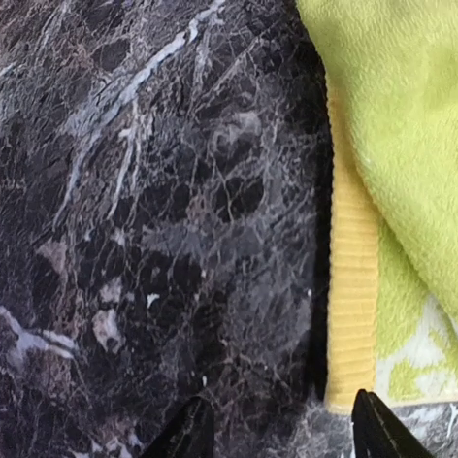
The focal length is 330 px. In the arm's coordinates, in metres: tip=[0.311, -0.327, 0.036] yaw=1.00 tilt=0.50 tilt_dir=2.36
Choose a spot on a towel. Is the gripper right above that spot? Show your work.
Towel: at (442, 87)
Where the gripper would land: (276, 385)
Gap right in the image ≈ 0.063 m
Gap up in the image ≈ 0.109 m
Image right, in the arm's axes = (cos(yaw), sin(yaw)) = (cos(1.00), sin(1.00)) = (0.540, 0.841)
Image up, in the arm's axes = (-sin(yaw), cos(yaw)) = (-0.841, 0.540)
Move = gap right · image right + gap up · image up = 0.063 · (0.540, 0.841) + 0.109 · (-0.841, 0.540) = (-0.058, 0.112) m
Goal = tip + move = (0.311, -0.327) + (-0.058, 0.112) = (0.253, -0.215) m
Length of the move = √((-0.058)² + 0.112²) = 0.126 m
Lined up (within 0.02 m)? 0.126 ≥ 0.02, so no
